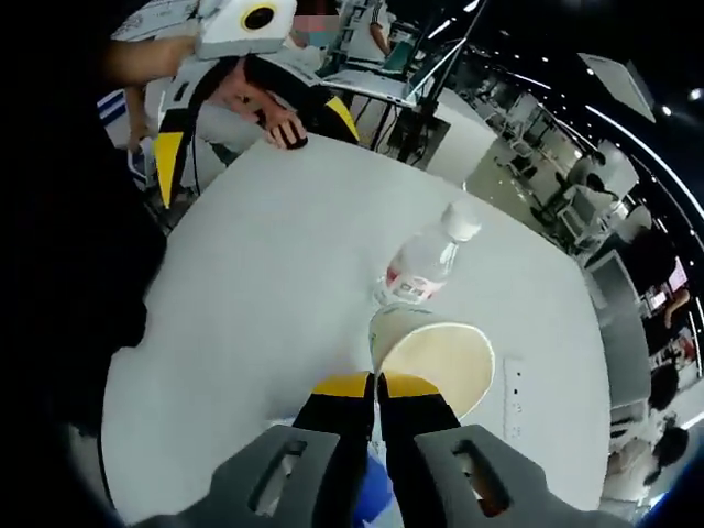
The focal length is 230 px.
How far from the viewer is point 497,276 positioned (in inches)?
17.25

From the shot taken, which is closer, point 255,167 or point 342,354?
point 342,354

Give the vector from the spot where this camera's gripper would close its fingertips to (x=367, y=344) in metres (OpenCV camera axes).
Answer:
(-0.014, 0.039, 0.149)

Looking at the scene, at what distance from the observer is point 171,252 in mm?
242

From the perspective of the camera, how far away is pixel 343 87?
1.541ft

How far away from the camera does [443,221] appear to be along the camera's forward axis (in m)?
0.19

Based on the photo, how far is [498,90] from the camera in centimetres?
311.7

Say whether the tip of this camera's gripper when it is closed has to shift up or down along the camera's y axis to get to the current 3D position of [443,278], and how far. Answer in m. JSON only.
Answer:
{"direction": "up", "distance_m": 0.046}

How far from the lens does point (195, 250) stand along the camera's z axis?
0.26m

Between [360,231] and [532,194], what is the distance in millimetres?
4224

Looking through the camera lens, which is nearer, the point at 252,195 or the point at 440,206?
the point at 252,195

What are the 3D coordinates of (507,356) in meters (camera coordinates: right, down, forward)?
(0.241, 0.155, 0.334)

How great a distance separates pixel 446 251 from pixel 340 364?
17.2 centimetres

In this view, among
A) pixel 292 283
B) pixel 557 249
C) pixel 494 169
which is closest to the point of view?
pixel 292 283

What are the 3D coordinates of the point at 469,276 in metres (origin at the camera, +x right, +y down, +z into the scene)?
(0.184, 0.015, 0.406)

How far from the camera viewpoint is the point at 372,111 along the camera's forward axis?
1.53 metres

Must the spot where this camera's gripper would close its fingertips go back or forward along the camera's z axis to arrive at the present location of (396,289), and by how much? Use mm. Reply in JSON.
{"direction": "forward", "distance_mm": 116}

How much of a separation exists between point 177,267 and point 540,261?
2.769 feet

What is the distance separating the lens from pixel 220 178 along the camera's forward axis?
34.3 centimetres

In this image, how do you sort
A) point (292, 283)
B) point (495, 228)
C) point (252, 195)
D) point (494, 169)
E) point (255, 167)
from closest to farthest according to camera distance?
1. point (292, 283)
2. point (252, 195)
3. point (255, 167)
4. point (495, 228)
5. point (494, 169)

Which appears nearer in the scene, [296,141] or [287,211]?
[287,211]

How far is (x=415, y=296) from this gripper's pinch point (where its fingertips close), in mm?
119

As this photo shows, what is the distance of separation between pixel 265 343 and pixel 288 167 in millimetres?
340

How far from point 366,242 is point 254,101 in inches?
10.37

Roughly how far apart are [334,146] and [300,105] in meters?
0.37

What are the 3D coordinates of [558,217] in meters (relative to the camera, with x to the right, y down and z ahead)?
(2.499, -0.684, 2.283)

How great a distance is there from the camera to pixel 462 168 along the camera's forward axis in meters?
1.95
